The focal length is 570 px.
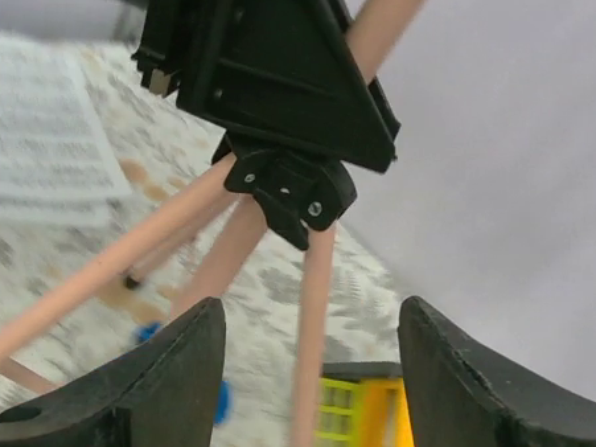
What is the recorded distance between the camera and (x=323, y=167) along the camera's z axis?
238 millimetres

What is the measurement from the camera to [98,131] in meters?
0.667

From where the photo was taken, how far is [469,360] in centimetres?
9.6

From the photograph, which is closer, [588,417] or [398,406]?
[588,417]

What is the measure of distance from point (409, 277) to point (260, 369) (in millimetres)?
302

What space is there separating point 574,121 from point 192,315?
1.949 ft

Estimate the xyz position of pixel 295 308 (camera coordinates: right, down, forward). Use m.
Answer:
(-0.003, 0.093, 0.625)

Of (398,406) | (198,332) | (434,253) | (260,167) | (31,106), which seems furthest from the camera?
(434,253)

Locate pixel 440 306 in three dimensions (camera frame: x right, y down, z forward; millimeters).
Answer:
(189, 109, 749)

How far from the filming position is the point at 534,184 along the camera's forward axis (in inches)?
25.52

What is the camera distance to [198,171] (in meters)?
0.720

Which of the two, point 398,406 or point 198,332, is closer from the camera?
point 198,332

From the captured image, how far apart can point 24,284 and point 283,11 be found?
37.2cm

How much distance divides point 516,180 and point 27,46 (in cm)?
61.5

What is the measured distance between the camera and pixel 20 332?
24.8cm

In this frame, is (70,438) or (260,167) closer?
(70,438)

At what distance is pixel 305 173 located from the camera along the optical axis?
0.237 m

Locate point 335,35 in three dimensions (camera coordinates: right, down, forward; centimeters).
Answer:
(1.3, -6.8, 20.7)

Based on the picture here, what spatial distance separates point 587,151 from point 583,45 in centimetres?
11.0

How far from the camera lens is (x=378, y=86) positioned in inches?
9.52

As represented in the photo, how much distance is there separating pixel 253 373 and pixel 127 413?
18.38 inches

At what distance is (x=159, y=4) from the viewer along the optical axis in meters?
0.198

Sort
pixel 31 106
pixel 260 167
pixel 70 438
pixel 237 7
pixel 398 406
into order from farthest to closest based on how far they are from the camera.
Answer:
pixel 31 106 → pixel 398 406 → pixel 260 167 → pixel 237 7 → pixel 70 438
